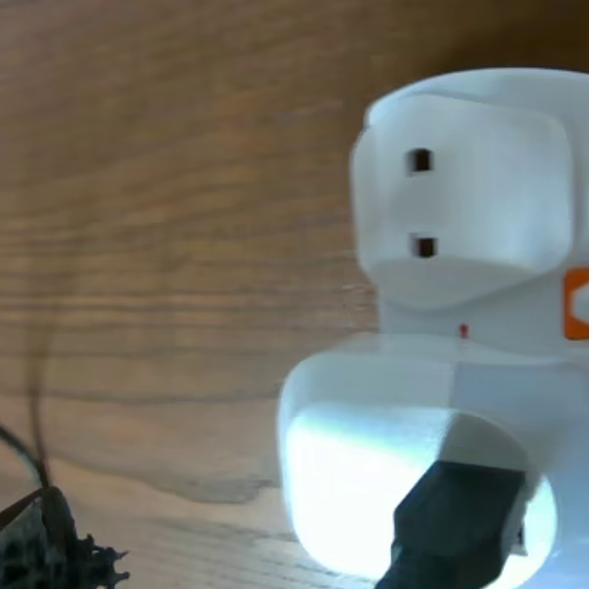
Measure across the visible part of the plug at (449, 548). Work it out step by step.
Physical span ~ 1.6 cm
Opposite edges: (396, 535), (503, 563)
Span in the image = sqrt((503 - 396)**2 + (563 - 535)**2) = 111 px
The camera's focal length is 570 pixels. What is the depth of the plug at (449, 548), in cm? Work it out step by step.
Distance = focal length * physical span / span in the image = 570 * 1.6 / 111 = 8.2 cm
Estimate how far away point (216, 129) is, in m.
0.18
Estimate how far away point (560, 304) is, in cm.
12.3
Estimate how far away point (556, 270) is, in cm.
12.2
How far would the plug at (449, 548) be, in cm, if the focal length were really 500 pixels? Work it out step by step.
Distance = focal length * physical span / span in the image = 500 * 1.6 / 111 = 7.2 cm
